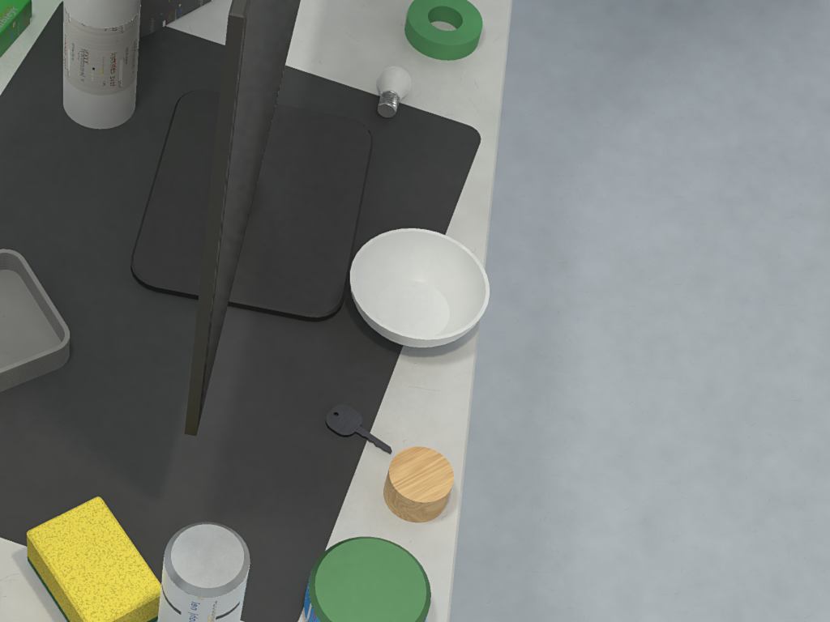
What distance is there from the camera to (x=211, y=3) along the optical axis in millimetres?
1584

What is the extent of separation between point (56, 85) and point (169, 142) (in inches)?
4.63

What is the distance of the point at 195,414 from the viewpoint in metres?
1.150

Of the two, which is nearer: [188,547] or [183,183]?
[188,547]

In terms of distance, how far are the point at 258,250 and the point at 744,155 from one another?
1285mm

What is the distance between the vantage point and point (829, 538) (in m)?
2.149

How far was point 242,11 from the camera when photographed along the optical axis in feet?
2.878

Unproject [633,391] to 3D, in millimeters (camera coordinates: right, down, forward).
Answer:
(277, 102, 2238)

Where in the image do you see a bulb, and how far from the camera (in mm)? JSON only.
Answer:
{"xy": [392, 90], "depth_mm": 1520}

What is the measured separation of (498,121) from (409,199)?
0.424ft

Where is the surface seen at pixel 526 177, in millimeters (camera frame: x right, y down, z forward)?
(154, -184, 2435)

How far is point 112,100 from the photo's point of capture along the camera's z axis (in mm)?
1447

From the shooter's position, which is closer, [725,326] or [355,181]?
[355,181]

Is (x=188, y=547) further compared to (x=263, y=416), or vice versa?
(x=263, y=416)

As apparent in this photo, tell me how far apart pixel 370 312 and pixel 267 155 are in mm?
178

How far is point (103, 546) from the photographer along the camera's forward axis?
1191mm

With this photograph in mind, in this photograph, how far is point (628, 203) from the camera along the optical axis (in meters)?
2.436

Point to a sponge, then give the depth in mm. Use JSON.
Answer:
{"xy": [93, 567], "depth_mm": 1180}

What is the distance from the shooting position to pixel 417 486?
1.273 metres
